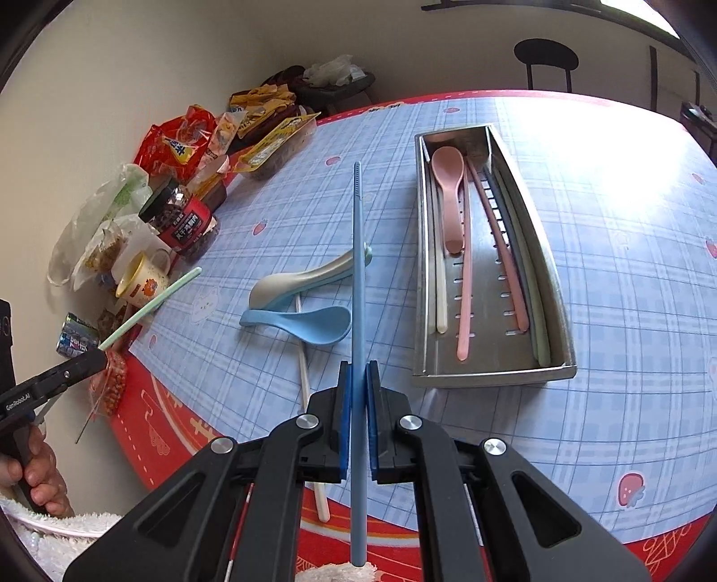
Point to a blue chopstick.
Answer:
[357,250]

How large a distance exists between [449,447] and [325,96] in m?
1.133

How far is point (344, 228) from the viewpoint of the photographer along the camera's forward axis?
1.012 feet

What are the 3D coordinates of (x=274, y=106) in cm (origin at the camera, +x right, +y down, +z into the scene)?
(-29.2, -67.5, 77.1)

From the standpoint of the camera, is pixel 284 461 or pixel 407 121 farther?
pixel 407 121

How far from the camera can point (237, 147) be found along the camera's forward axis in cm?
78.3

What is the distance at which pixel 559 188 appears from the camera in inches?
8.52

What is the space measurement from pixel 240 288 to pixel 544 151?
0.430 meters

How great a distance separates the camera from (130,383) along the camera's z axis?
0.359 meters

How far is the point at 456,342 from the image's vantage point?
0.192 meters

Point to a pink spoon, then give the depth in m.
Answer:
(449,188), 0.250 m

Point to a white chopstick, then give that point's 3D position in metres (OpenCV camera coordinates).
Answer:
(303, 368), at (-0.046, 0.061, 0.231)

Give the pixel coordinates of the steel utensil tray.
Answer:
[493, 374]

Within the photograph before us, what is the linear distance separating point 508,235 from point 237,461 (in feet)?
0.810

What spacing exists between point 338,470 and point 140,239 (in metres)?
0.591

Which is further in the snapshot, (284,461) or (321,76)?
(321,76)

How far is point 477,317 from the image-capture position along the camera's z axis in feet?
0.638

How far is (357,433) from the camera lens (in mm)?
102

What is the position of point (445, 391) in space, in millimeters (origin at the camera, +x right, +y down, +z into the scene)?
(62, 66, 178)

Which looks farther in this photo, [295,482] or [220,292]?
[220,292]

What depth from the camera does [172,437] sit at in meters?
0.257
